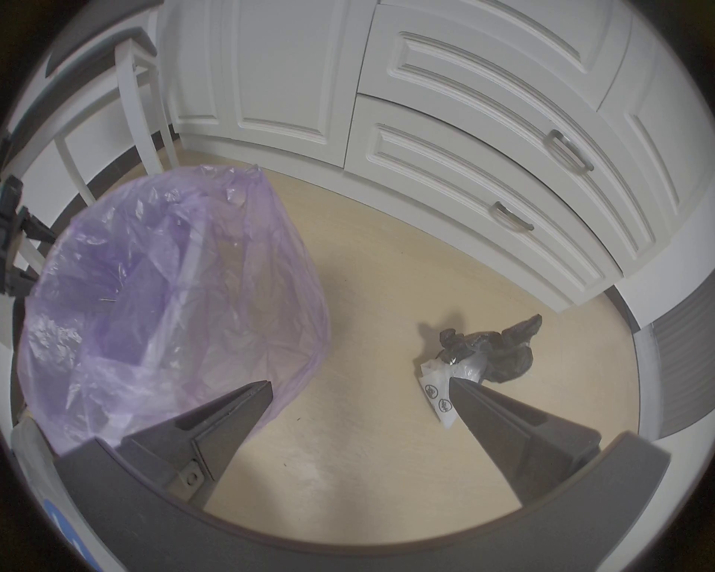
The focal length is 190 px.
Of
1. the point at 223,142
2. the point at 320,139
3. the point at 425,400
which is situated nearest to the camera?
the point at 425,400

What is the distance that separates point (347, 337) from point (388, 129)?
406 millimetres

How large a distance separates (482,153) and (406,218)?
24.0 cm

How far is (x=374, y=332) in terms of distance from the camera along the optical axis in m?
0.336

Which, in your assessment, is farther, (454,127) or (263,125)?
(263,125)

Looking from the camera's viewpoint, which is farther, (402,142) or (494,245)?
(494,245)

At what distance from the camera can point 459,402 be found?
79mm

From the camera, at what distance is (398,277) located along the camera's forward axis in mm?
402

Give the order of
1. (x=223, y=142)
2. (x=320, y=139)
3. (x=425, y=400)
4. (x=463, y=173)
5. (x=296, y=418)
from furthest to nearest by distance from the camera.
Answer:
(x=223, y=142) → (x=320, y=139) → (x=463, y=173) → (x=425, y=400) → (x=296, y=418)

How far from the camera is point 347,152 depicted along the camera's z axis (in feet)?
1.270

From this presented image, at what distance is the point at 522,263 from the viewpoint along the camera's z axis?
41.1 cm

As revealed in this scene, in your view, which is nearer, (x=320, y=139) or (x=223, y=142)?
(x=320, y=139)

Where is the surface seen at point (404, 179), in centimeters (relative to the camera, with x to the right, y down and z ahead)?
(10.4, -23.9, 39.0)

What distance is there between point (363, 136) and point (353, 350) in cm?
42.7

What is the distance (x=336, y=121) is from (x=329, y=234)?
0.836 ft

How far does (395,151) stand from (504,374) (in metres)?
0.433

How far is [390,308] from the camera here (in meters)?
0.364

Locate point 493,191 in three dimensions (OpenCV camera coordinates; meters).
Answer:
(0.280, -0.194, 0.320)

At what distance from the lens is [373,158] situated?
0.380 m

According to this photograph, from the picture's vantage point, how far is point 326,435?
239 mm

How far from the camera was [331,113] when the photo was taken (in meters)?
0.321

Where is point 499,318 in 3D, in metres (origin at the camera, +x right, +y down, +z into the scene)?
(0.347, 0.079, 0.404)

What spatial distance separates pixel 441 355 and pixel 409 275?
0.611ft
